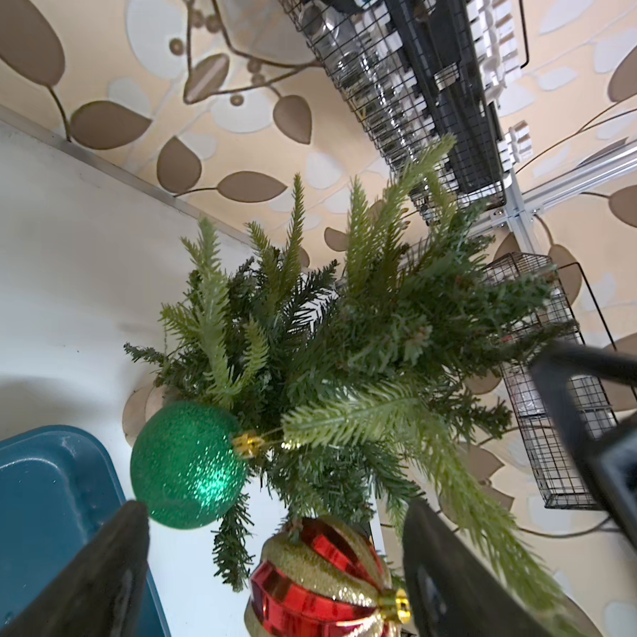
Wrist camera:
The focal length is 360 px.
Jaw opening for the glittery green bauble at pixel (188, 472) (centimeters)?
5.4 centimeters
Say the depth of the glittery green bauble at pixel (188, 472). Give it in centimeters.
15.7 centimeters
